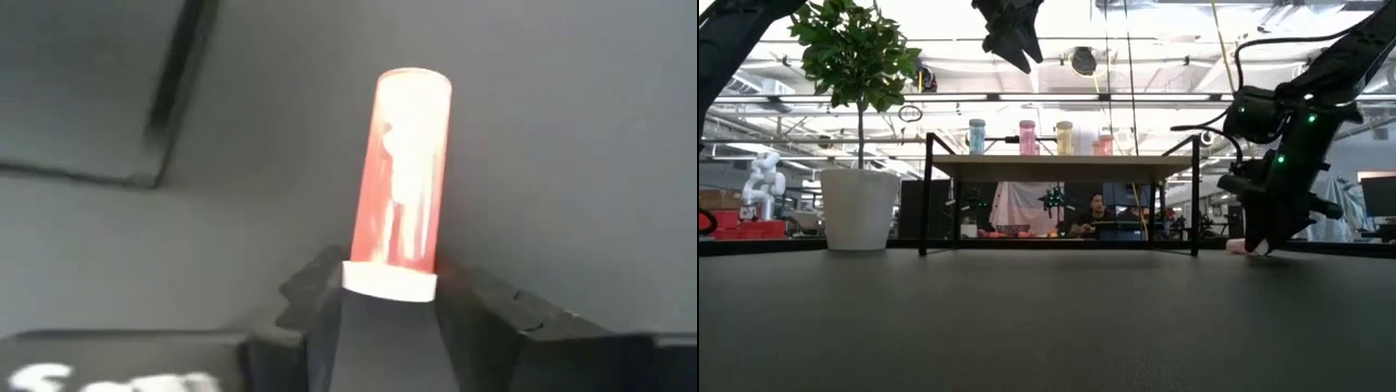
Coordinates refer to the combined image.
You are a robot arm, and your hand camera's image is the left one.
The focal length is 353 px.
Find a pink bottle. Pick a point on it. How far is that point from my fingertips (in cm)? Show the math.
Where the fingertips would meet: pixel (384, 258), depth ~ 10.9 cm
Pink bottle: pixel (402, 174), depth ~ 10.1 cm
Forward = object depth - fingertip depth = 10.1 - 10.9 = -0.8 cm
Right of the fingertips ~ 0.4 cm
Down from the fingertips ~ -2.5 cm
Total distance = sqrt(forward**2 + right**2 + down**2) = sqrt((-0.8)**2 + 0.4**2 + (-2.5)**2) = 2.7 cm
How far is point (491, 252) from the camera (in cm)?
10.7
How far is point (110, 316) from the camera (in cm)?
12.9
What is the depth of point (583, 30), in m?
0.107
